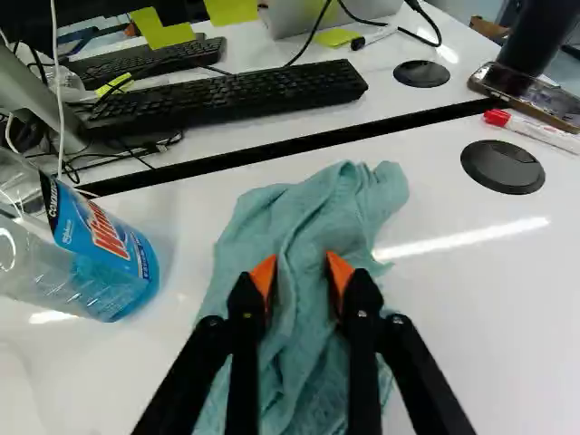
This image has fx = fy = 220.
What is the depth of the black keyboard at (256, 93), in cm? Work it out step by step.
Physical size: about 42.5 cm
Endpoints: (88, 119), (361, 77)
Apparent size = sqrt((361 - 88)^2 + (119 - 77)^2) = 276 px
Depth = focal length * physical size / apparent size = 220 * 42.5 / 276 = 33.9 cm
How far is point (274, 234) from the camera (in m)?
0.203
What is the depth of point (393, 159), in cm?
27.7
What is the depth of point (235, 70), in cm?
43.1
